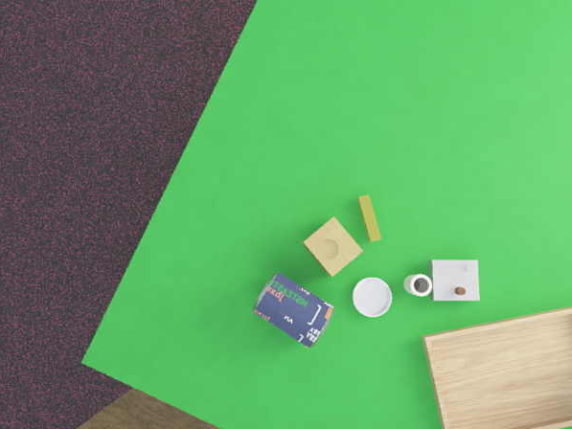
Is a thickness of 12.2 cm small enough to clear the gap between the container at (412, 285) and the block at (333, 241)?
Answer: Nope.
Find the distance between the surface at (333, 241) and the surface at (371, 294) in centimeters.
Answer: 11.4
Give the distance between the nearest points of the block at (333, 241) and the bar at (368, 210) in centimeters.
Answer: 2.5
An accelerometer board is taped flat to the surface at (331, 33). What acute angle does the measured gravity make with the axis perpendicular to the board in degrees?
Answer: 0
